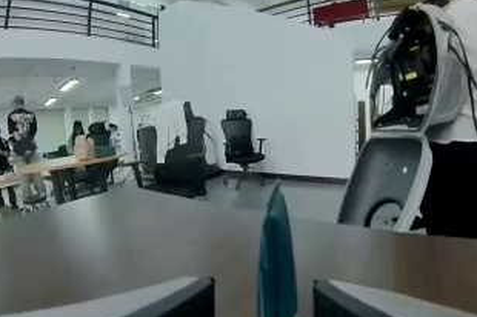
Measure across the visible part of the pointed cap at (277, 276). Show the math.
True span ≈ 1.8 cm
Edge pixels: (257, 276), (296, 276)
Span in pixels = 296 - 257 = 39 px
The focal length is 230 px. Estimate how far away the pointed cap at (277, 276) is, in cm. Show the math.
Distance = focal length × true span / span in pixels = 230 × 1.8 / 39 = 10.6 cm
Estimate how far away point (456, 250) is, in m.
0.204
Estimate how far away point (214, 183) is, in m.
3.622
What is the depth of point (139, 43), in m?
4.177
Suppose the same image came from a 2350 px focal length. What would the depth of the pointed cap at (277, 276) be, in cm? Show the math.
Distance = focal length × true span / span in pixels = 2350 × 1.8 / 39 = 108.5 cm
